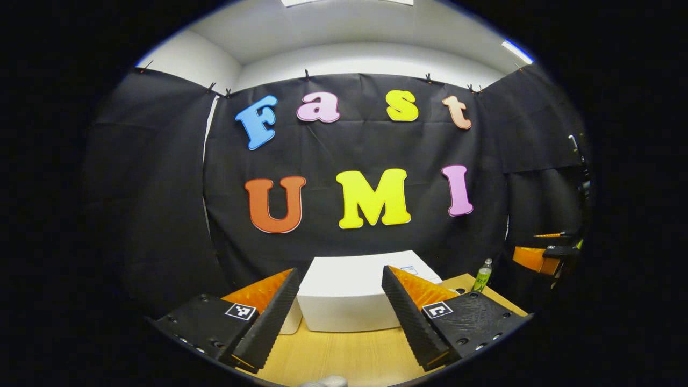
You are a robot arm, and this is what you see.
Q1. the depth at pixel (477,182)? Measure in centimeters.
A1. 73.1

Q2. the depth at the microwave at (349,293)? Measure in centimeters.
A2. 36.2

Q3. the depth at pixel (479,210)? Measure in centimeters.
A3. 71.7

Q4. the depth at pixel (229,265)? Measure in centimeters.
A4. 69.6

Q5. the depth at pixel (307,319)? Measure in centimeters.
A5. 35.7

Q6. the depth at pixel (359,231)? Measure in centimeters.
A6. 76.8

